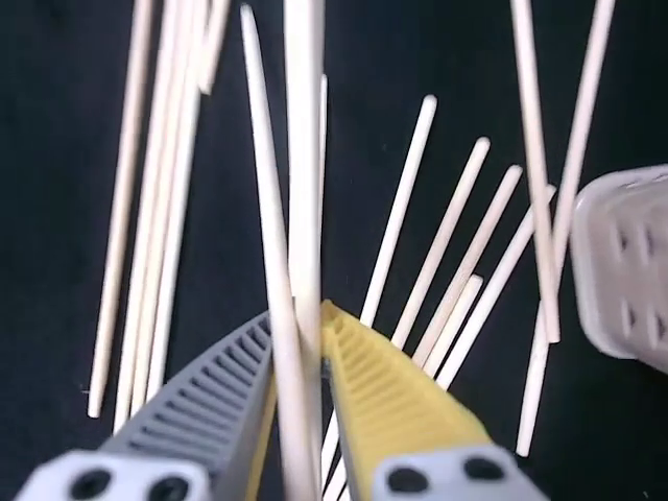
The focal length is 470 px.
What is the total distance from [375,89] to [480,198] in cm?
6.2

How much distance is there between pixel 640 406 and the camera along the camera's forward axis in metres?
0.19

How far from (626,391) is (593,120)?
4.33 inches

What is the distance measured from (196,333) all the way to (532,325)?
140 mm

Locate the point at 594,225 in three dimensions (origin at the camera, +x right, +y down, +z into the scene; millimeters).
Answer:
(106, -7, 186)

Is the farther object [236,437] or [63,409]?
[63,409]

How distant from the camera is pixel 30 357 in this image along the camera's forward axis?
211mm

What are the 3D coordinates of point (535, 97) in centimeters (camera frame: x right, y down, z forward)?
(8.5, -5.9, 19.1)

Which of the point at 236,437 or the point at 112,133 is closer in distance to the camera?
the point at 236,437

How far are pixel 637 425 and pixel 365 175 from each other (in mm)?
150

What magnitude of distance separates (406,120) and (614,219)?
0.09 m

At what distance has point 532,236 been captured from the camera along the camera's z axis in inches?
7.58

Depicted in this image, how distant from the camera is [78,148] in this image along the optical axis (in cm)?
20.6

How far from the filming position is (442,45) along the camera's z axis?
19.3cm

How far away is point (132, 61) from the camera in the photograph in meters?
0.20

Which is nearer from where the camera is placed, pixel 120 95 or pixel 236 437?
pixel 236 437

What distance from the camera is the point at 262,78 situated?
0.20 metres

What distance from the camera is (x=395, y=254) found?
7.78 inches

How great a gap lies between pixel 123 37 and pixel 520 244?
0.612 feet

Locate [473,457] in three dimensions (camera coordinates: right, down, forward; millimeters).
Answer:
(24, 33, 75)

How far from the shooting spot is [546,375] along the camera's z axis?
0.19 m
